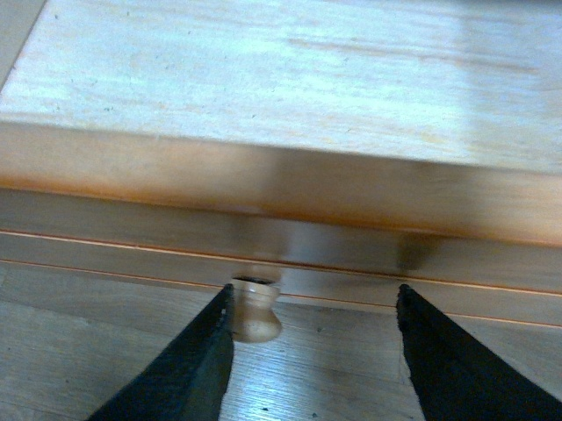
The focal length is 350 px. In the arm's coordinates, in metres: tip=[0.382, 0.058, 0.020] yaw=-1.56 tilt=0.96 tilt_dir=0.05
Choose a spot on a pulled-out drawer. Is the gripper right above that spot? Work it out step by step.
Pulled-out drawer: pixel (255, 311)
Going straight down, the gripper lands at: (300, 355)
Error right in the image: about -0.015 m
Error up in the image: about -0.006 m (measured in the arm's xy plane; from this camera angle, the point appears above the landing spot)
Image right, in the arm's axes = (cos(yaw), sin(yaw)) = (cos(-1.56), sin(-1.56)) = (0.011, -1.000)
Image up, in the arm's axes = (-sin(yaw), cos(yaw)) = (1.000, 0.011)
Move = error right * image right + error up * image up = -0.015 * (0.011, -1.000) + (-0.006) * (1.000, 0.011) = (-0.006, 0.015) m
Target = tip + move = (0.382, 0.058) + (-0.006, 0.015) = (0.376, 0.073) m
Length of the move = sqrt((-0.006)^2 + 0.015^2) = 0.016 m
Lined up (within 0.02 m)? 0.016 < 0.02, so yes
